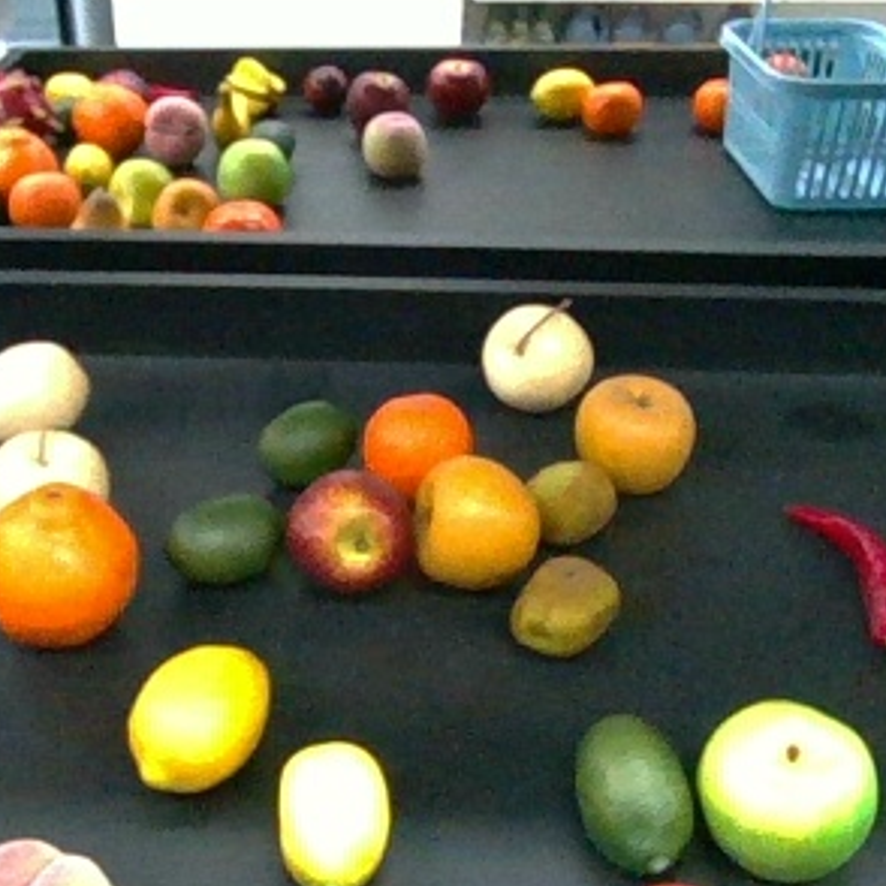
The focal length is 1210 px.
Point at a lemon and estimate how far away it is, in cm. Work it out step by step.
Location: (200, 715)
Edge pixels: (198, 646), (198, 791)
Span in pixels = 791 - 646 = 145 px
Physical span ~ 7.6 cm
Distance = focal length * physical span / span in pixels = 1210 * 7.6 / 145 = 63.4 cm
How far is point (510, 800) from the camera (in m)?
0.633
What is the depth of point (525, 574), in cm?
79.7
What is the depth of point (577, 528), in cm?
81.5
